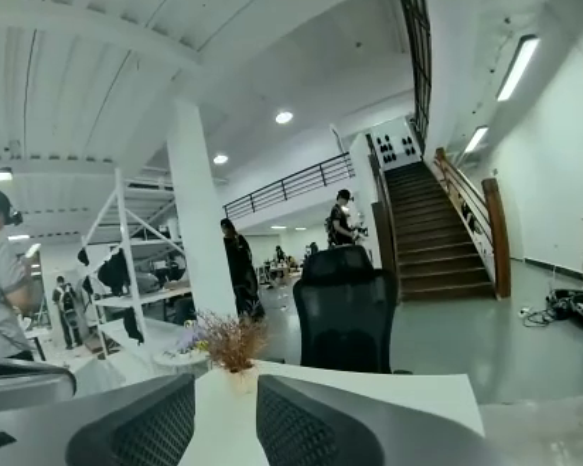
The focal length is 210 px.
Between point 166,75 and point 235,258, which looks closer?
point 166,75

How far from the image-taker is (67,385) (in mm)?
66

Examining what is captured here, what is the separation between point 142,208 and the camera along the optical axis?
1.650 meters

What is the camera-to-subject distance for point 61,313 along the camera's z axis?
240.6 cm

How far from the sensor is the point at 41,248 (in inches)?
102.28

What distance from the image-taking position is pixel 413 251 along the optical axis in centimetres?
305.5

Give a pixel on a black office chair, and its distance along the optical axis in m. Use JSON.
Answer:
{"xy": [343, 306], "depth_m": 1.005}

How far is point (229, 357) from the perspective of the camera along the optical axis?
0.477m

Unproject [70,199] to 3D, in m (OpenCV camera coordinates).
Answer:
(-3.476, -0.731, 2.307)

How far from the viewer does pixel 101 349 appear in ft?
7.443

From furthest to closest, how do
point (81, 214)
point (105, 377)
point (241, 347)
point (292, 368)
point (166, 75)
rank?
1. point (81, 214)
2. point (166, 75)
3. point (105, 377)
4. point (292, 368)
5. point (241, 347)

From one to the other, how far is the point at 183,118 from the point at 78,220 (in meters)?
3.724

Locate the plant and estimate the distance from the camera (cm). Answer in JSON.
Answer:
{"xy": [231, 340], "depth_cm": 48.7}

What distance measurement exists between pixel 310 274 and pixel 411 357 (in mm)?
1159

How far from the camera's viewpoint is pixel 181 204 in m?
1.472

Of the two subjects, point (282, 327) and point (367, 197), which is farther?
point (367, 197)

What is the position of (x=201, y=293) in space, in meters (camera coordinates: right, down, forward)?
(-0.638, 0.436, 1.398)

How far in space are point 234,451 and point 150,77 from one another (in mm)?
2313

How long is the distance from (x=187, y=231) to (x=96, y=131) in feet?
5.293
